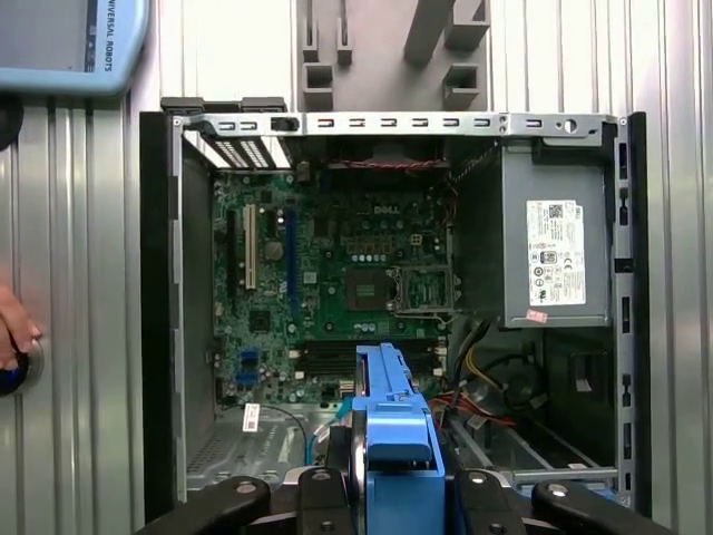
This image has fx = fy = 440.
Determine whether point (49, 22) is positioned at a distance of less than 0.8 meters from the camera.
Yes
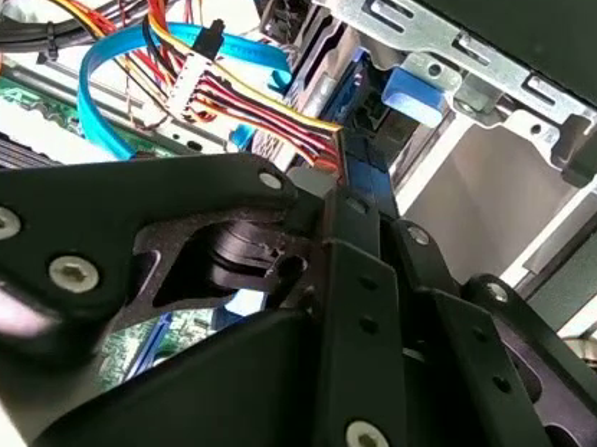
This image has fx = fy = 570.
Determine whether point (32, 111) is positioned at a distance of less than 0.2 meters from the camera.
No
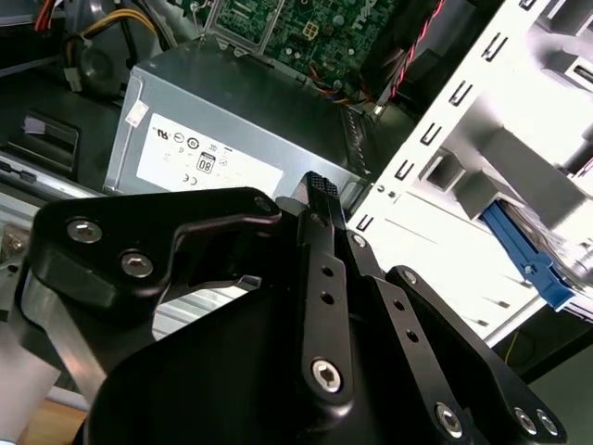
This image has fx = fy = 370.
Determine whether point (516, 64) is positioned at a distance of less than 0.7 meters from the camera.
Yes
